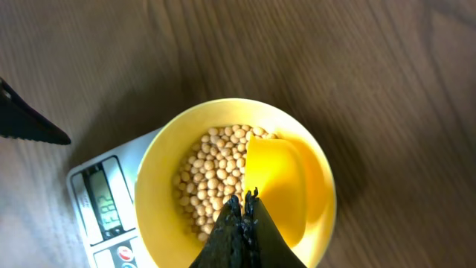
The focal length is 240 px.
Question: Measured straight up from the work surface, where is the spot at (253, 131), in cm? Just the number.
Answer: 5.3

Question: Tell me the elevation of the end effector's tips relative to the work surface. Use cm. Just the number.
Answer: 13.3

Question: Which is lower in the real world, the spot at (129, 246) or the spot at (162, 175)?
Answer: spot at (129, 246)

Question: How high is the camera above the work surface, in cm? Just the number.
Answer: 23.0

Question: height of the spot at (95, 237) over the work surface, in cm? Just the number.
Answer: 1.7

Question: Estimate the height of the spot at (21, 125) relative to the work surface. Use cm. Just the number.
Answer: 9.8

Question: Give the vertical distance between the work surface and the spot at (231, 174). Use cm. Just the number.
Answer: 5.0

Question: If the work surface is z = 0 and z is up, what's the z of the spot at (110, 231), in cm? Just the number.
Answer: 1.8

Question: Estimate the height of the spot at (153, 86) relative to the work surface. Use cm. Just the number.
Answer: 0.0

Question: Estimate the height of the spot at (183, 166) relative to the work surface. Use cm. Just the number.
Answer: 4.9

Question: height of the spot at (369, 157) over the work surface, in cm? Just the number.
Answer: 0.0

